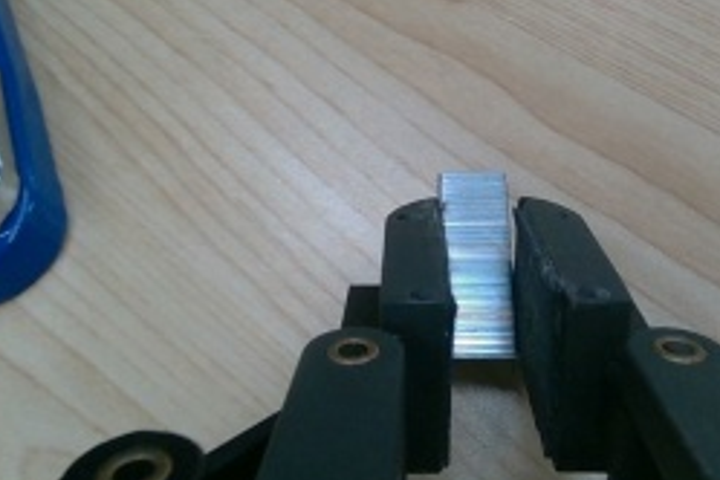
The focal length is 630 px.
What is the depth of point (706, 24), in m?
0.143
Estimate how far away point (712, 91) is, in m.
0.134
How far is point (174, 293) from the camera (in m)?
0.118
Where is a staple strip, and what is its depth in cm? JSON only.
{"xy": [481, 264], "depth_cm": 9.5}
